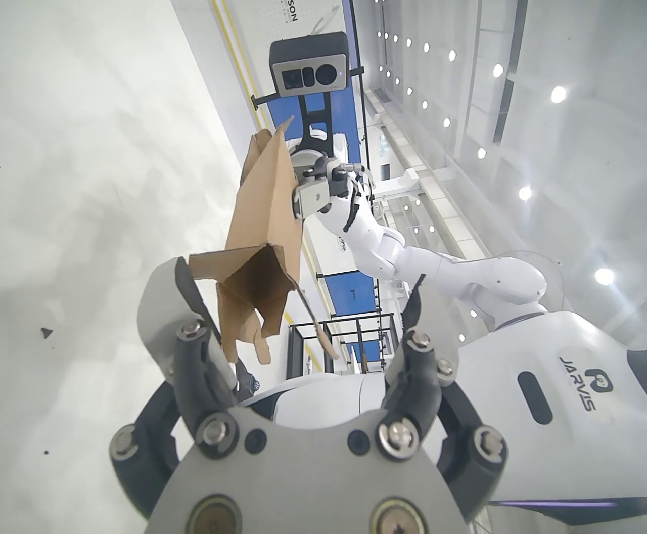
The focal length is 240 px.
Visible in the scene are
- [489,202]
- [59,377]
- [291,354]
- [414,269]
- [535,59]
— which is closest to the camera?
[59,377]

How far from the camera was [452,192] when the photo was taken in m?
5.342

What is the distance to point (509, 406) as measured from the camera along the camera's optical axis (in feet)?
1.048

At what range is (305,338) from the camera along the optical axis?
2780mm

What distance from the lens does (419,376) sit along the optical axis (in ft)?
0.237

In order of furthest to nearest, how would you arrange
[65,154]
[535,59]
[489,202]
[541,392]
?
[489,202] → [535,59] → [541,392] → [65,154]

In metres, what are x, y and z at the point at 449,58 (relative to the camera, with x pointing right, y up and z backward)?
(2.810, 4.245, -4.507)

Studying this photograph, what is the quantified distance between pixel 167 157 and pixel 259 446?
370mm

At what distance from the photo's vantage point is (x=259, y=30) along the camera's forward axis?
2.099 meters

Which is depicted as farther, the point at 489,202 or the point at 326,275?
the point at 489,202

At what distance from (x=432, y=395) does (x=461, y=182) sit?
6294 mm

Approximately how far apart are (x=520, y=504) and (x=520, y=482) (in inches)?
1.85

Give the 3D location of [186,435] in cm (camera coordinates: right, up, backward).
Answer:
(-14.5, -19.4, -27.6)

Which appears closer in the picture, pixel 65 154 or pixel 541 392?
pixel 65 154

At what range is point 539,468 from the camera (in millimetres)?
270

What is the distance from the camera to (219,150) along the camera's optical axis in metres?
0.465

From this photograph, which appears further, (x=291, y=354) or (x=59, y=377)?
(x=291, y=354)

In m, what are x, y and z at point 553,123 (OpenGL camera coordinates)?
(3.441, 2.082, -3.084)

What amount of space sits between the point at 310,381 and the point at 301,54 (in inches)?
21.88

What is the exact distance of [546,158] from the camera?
3321 millimetres

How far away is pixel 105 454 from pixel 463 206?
620.3 centimetres

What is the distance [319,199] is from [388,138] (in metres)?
7.309

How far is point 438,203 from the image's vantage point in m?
5.353
